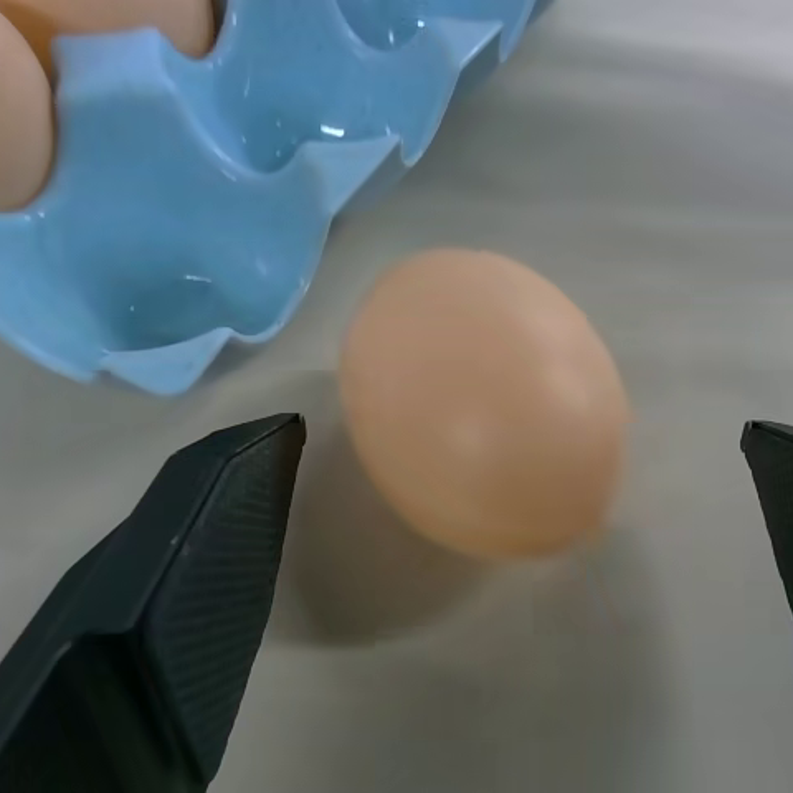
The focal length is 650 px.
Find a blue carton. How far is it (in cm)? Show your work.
Position in the image: (217, 197)
Opposite edges: (113, 33), (333, 218)
Size in the image = sqrt((333 - 113)**2 + (218 - 33)**2) = 287 px
Physical size ~ 4.6 cm
Depth = focal length * physical size / size in the image = 650 * 4.6 / 287 = 10.4 cm
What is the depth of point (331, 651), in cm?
8.8
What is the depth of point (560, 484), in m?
0.08
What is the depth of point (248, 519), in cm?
7.7
